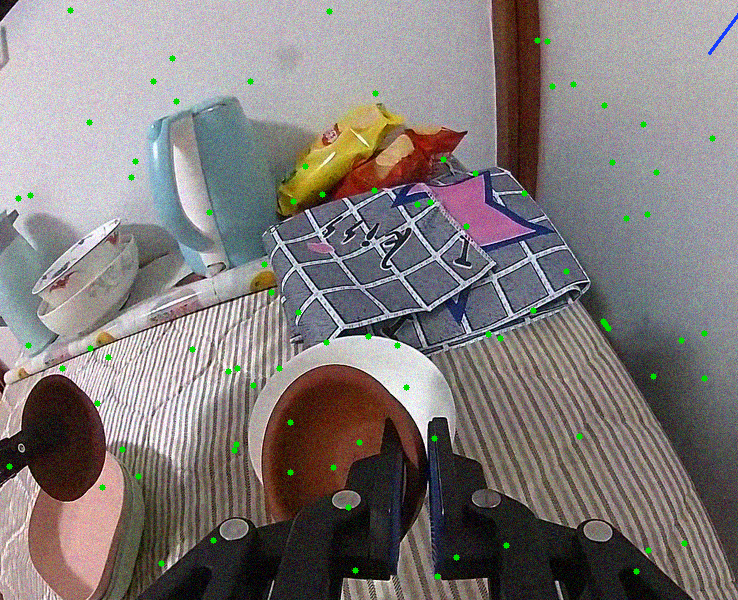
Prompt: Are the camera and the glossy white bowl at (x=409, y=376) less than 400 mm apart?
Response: yes

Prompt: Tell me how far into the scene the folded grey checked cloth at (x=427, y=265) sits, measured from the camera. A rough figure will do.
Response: ~317 mm

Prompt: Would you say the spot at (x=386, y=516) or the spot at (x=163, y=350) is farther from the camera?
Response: the spot at (x=163, y=350)

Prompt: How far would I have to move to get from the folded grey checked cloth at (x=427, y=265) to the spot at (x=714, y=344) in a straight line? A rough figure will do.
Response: ~302 mm

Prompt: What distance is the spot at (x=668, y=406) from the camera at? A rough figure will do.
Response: ~306 mm

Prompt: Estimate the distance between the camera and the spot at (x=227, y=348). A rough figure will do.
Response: ~338 mm

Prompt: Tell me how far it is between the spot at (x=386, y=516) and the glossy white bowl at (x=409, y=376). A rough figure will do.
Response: ~150 mm

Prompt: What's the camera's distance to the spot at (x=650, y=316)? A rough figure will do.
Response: ~328 mm

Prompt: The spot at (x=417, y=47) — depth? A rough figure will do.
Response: ~422 mm

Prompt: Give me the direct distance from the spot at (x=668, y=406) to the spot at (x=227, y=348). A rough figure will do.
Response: ~502 mm

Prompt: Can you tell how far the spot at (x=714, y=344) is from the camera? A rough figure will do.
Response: ~228 mm

